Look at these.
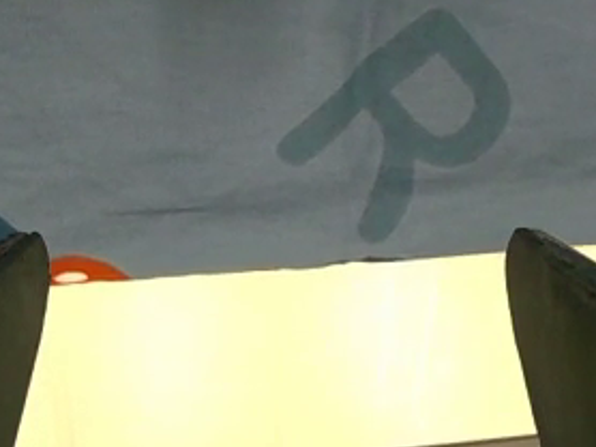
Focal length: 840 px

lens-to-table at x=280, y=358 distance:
272mm
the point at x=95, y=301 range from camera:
244mm
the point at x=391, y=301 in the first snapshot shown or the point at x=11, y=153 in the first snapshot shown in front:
the point at x=11, y=153 in the first snapshot shown
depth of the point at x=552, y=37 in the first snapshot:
212mm
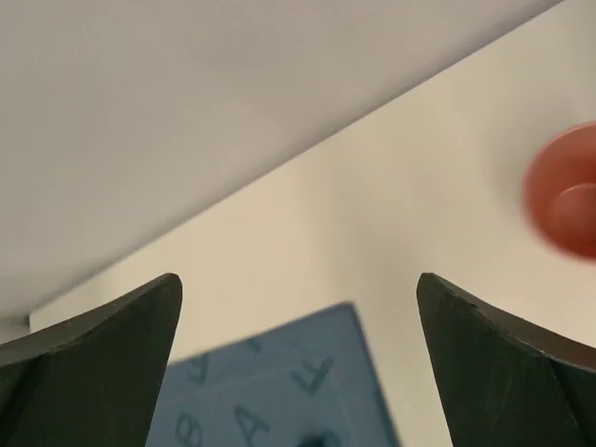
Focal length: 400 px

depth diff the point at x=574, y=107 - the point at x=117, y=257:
-343mm
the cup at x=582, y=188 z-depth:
332mm
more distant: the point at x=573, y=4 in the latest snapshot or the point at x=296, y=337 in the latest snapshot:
the point at x=296, y=337 in the latest snapshot
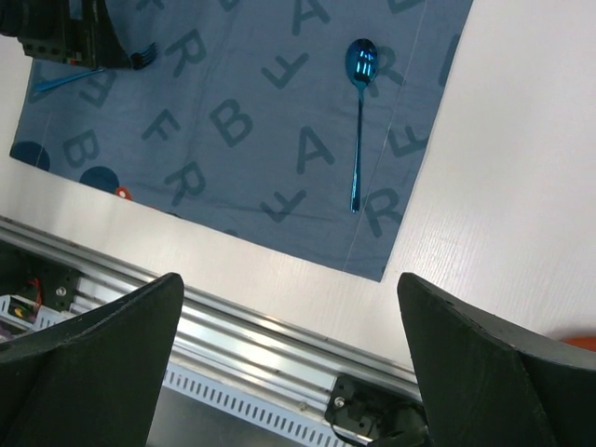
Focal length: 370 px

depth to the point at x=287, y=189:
484mm
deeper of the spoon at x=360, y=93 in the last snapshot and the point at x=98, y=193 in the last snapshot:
the point at x=98, y=193 in the last snapshot
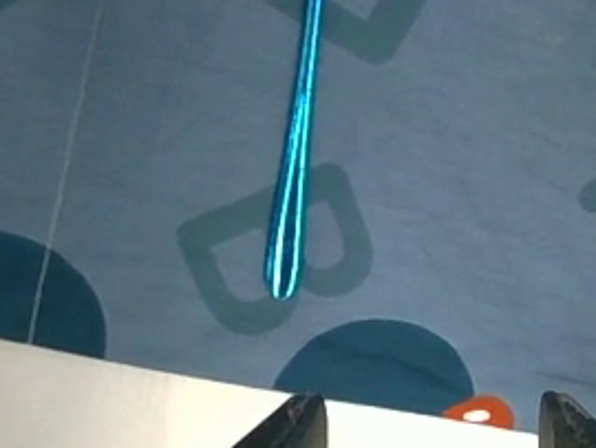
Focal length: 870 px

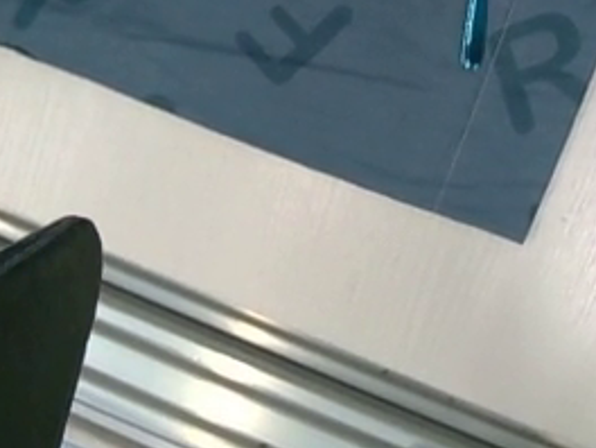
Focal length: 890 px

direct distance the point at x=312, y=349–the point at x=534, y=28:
214mm
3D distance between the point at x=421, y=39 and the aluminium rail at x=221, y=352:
209mm
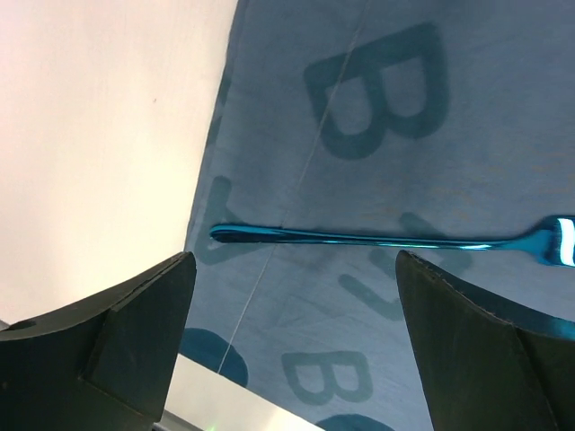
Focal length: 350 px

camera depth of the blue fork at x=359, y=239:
176mm
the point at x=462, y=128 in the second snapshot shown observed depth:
398mm
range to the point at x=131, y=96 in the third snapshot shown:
513mm
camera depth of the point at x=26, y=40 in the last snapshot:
187mm
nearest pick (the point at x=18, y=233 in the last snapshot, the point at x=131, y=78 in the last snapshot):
the point at x=131, y=78 in the last snapshot
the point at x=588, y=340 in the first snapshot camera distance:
113mm
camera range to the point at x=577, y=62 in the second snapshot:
348mm
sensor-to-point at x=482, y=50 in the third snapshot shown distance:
432mm
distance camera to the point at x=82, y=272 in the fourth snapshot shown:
274mm
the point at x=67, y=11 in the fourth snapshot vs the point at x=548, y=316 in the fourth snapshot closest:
the point at x=67, y=11 in the fourth snapshot
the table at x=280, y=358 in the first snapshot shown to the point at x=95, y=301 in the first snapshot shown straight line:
63mm
